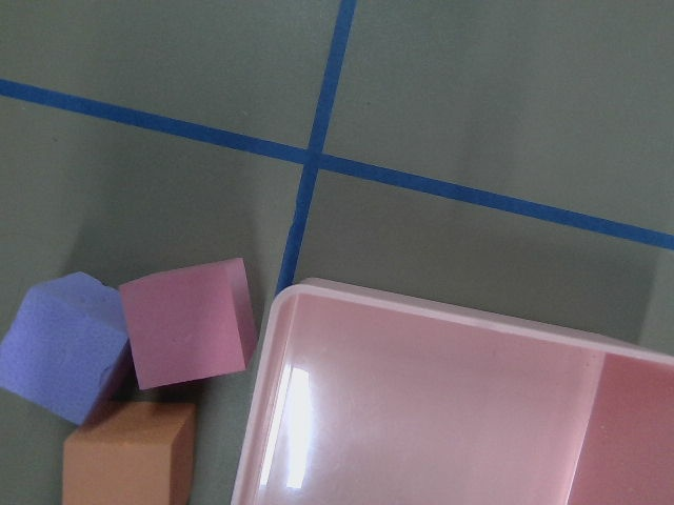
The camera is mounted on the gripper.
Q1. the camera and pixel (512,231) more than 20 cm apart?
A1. Yes.

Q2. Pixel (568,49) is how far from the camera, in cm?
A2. 32.5 cm.

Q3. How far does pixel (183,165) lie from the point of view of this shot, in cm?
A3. 31.8 cm.

